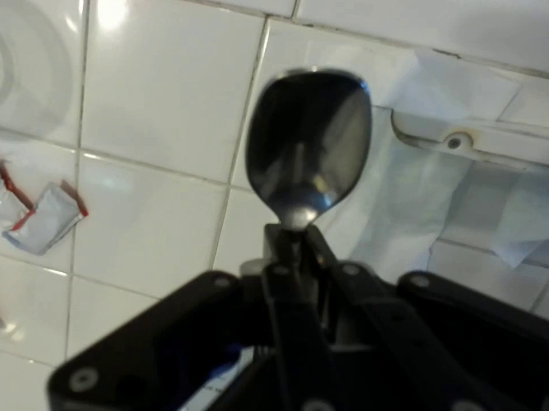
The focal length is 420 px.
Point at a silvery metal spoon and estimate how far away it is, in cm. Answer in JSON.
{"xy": [307, 143], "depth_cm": 15.4}
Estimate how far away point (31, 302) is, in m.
0.370
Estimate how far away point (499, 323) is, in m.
0.102
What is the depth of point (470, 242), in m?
0.276
